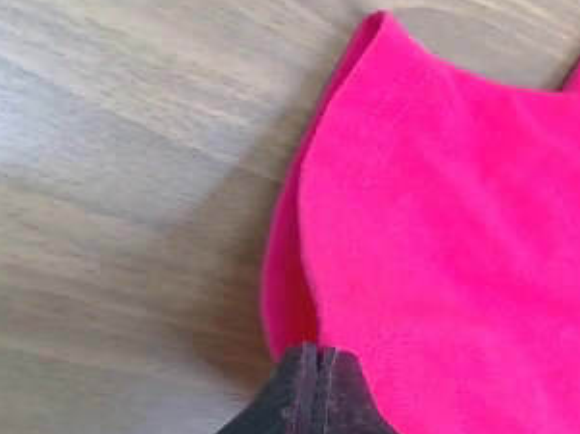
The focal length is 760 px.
Operator: Range to point column 153, row 35? In cm, please.
Robot: 21.9 cm
Operator: What depth would a depth sensor at the camera report for point column 453, row 12? In cm, please.
Robot: 25.7 cm
Operator: How far apart are point column 500, row 186 and point column 93, row 303 in real space, point to point? In cm, please.
Robot: 13.5 cm
